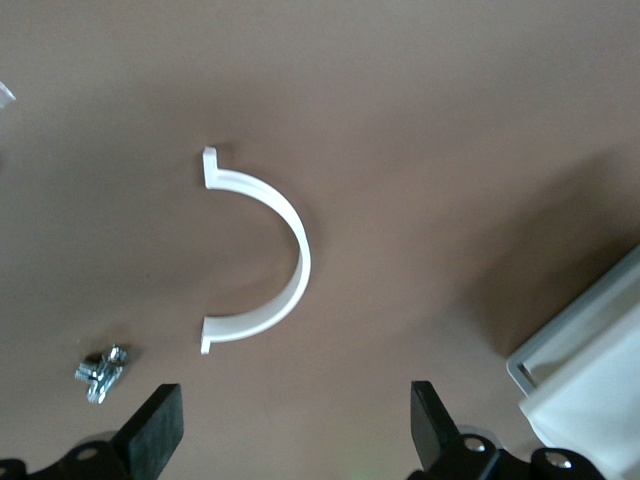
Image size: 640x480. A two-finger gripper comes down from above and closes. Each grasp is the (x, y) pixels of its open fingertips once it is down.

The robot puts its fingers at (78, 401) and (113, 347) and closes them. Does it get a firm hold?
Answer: No

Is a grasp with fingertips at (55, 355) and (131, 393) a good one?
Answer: Yes

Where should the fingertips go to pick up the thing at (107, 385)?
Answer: [[70, 358], [126, 380]]

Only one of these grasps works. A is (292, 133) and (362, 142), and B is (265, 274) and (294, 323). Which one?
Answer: B

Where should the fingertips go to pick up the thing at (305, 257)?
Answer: [[285, 260], [319, 261]]

